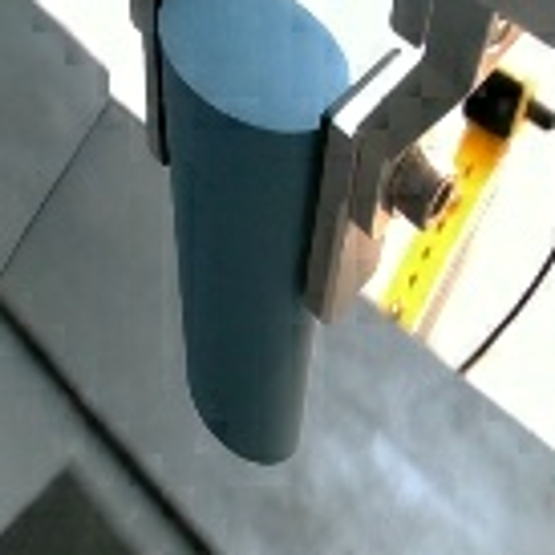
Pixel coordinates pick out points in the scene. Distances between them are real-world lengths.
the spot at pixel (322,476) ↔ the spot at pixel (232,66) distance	28.4cm
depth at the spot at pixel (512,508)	37.9cm
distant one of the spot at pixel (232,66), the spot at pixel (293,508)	the spot at pixel (293,508)
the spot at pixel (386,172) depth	11.2cm
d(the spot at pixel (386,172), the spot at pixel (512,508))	31.4cm
